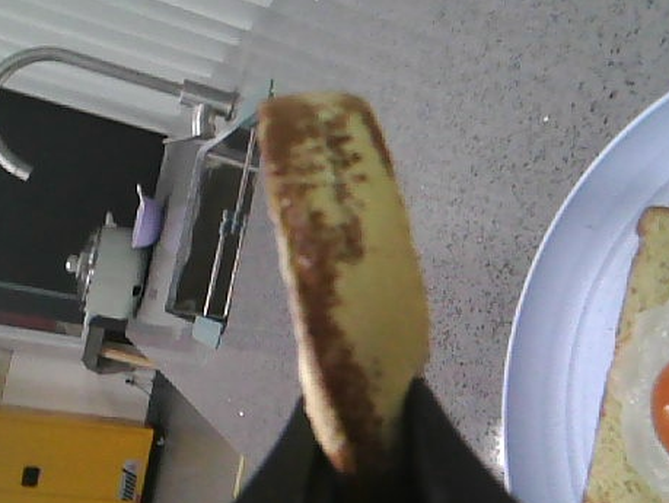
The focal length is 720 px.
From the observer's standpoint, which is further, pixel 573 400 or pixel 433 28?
pixel 433 28

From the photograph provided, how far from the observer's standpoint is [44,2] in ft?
4.332

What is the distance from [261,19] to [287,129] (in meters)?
1.148

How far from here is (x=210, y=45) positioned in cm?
137.3

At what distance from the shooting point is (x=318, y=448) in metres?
0.093

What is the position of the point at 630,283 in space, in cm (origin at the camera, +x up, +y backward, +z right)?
(-1.2, -26.1, 10.8)

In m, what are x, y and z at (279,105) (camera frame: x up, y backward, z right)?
(0.022, -0.110, -0.008)

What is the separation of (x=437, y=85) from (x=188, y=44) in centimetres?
98.4

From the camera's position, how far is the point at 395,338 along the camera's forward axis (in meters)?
0.098

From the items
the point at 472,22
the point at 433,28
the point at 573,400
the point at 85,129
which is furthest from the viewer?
the point at 85,129

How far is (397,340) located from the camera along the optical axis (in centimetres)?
9.8

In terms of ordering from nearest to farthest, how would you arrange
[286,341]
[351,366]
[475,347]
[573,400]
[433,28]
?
1. [351,366]
2. [573,400]
3. [475,347]
4. [433,28]
5. [286,341]

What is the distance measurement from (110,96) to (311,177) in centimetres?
181.4

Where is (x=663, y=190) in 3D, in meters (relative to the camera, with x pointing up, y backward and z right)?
(0.023, -0.271, 0.125)

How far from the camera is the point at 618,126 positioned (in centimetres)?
32.4

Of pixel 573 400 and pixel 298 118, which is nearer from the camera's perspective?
pixel 298 118

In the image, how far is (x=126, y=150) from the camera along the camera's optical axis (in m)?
1.958

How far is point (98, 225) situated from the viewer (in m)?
1.942

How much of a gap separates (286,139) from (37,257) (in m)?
1.946

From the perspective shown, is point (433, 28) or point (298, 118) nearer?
point (298, 118)

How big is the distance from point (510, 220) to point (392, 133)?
0.201m

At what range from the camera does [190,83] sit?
122.1 cm

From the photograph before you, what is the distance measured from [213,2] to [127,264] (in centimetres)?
82.9
